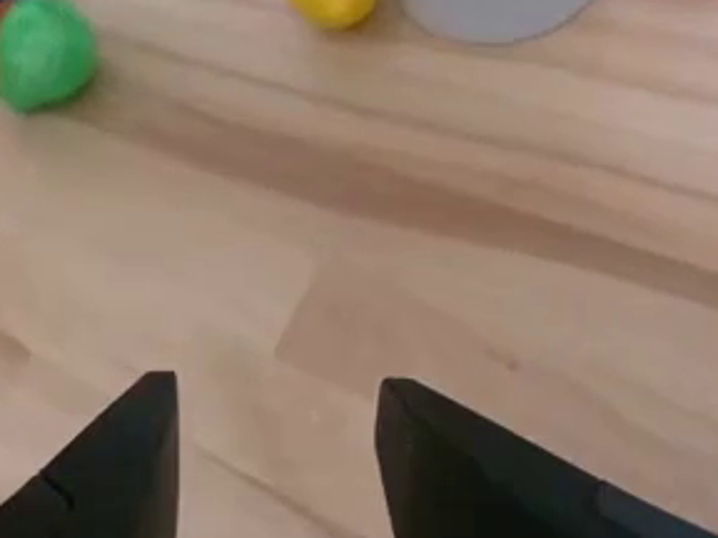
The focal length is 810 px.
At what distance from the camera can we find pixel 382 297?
0.33m

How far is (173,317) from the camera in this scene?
0.34 metres

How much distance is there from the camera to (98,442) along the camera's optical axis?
8.0 cm

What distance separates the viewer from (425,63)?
0.37 metres

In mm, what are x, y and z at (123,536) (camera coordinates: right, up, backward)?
(-18, -21, -61)

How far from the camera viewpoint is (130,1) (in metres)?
0.42

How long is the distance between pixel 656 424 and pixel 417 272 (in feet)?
0.32

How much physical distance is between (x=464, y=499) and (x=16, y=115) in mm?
390

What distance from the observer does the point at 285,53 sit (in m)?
0.39

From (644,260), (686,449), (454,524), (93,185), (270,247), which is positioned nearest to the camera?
(454,524)

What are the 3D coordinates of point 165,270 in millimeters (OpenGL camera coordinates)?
(-86, -1, -354)

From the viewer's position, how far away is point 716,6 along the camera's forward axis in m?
0.35

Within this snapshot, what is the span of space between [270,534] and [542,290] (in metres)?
0.14

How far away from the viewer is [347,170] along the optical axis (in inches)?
14.03

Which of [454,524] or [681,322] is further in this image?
[681,322]

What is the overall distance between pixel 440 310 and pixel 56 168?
20.3 cm

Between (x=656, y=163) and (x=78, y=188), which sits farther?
(x=78, y=188)

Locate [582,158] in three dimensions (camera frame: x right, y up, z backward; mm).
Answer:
(84, 43, -339)

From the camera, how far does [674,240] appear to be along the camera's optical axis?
1.051 feet

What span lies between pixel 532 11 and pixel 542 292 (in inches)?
4.58

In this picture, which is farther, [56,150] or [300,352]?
[56,150]

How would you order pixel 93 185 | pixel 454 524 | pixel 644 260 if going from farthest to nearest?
1. pixel 93 185
2. pixel 644 260
3. pixel 454 524

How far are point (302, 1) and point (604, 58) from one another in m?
0.13
